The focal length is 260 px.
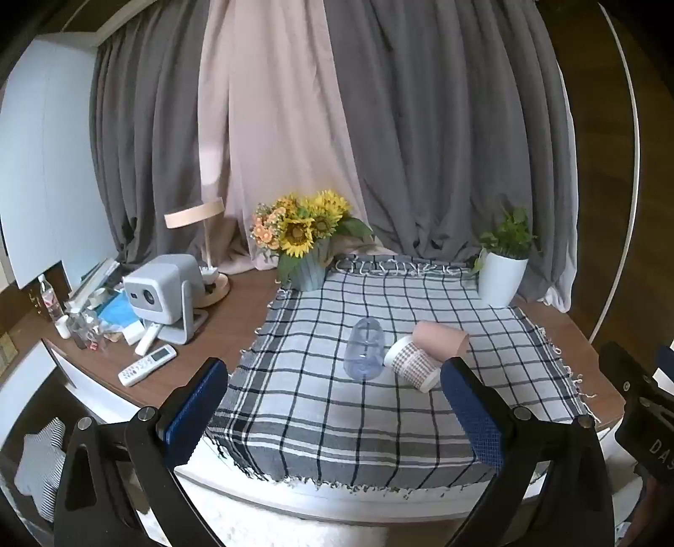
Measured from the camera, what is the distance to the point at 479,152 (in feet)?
1.955

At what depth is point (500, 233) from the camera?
54.2cm

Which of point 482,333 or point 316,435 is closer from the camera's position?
point 316,435

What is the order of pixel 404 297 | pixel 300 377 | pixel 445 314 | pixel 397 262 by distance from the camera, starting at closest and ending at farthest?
pixel 300 377
pixel 445 314
pixel 404 297
pixel 397 262

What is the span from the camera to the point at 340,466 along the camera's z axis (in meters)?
0.326

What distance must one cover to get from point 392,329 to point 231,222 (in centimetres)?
65.2

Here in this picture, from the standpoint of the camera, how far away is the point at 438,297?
68.8 cm

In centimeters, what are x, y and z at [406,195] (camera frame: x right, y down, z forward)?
(20.6, -25.7, 68.7)

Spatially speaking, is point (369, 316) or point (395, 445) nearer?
point (395, 445)

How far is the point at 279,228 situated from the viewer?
1.883ft

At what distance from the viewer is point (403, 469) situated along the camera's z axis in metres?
0.308

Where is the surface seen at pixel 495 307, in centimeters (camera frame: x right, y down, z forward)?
(45.2, 6.1, 62.5)

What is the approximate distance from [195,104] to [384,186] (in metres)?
0.682

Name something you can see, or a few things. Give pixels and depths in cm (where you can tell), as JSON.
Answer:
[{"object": "projector", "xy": [164, 290], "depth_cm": 46.5}, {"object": "checked cloth", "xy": [320, 412], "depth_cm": 39.2}, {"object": "sunflower vase", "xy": [306, 248], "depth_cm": 58.9}, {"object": "lamp", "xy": [195, 214], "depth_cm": 56.6}, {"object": "clear plastic cup", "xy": [365, 349]}, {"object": "pink cup", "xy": [440, 339], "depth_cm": 45.4}]

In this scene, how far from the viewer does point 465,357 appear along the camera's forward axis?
479 mm

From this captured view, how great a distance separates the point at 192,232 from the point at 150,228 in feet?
0.623

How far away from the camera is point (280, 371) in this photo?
0.474 metres

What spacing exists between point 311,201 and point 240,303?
0.346 meters
